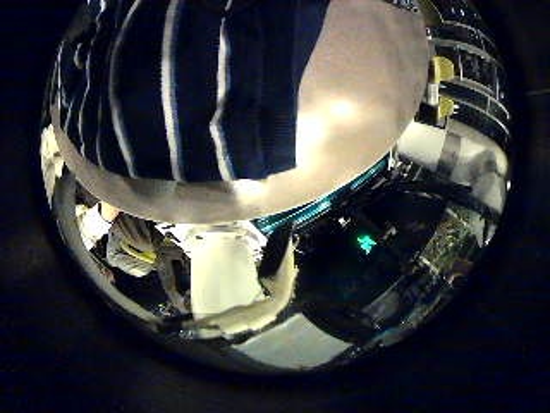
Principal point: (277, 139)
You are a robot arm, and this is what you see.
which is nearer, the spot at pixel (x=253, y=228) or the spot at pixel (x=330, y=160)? The spot at pixel (x=330, y=160) is closer to the camera.
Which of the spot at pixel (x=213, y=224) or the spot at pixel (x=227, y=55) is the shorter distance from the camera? I'd say the spot at pixel (x=227, y=55).
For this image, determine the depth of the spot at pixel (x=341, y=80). The depth is 7.8cm.
